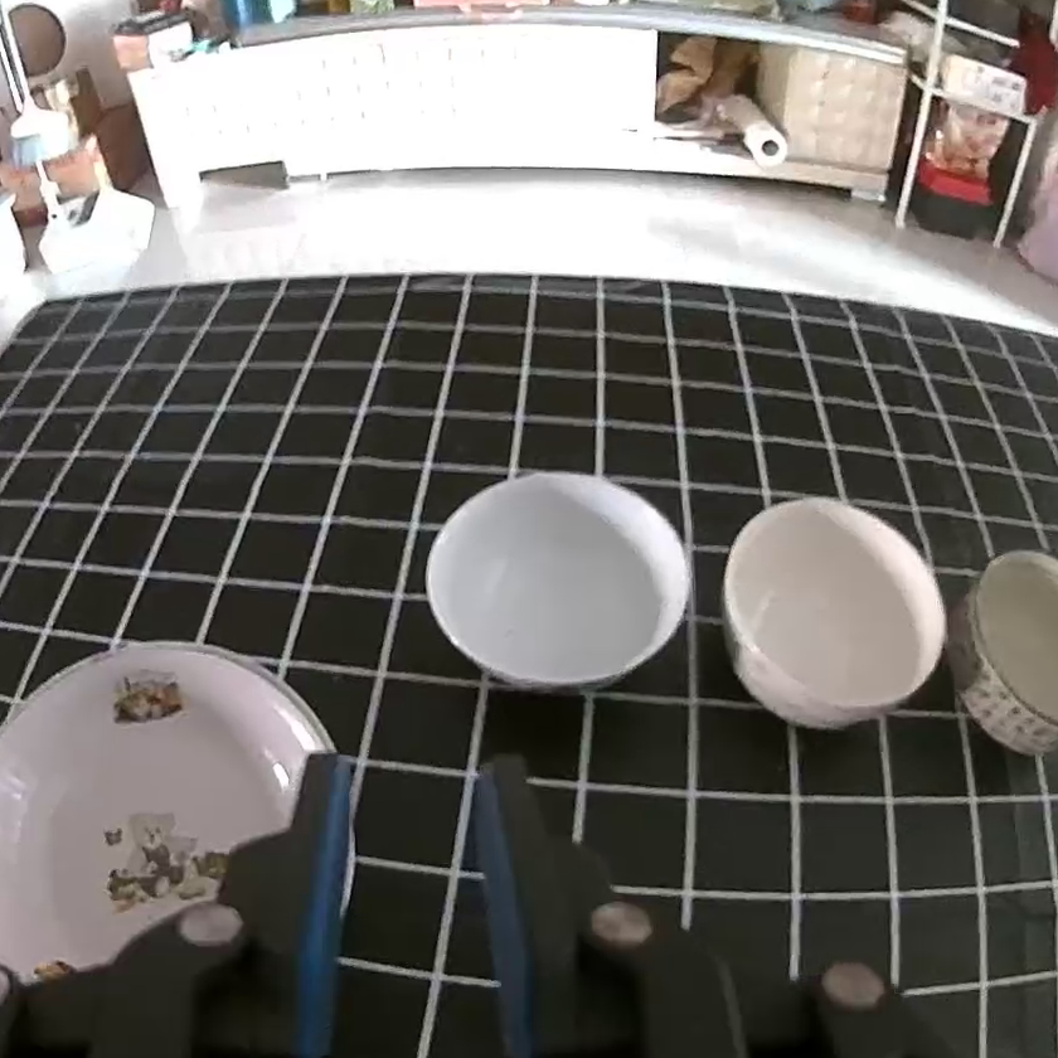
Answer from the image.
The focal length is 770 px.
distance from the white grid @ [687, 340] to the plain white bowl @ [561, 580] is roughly 25.0 centimeters
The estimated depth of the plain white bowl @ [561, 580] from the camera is 36.8 centimeters.
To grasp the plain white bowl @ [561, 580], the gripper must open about 11.8 centimeters.
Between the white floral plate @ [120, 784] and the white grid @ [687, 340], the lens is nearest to the white floral plate.
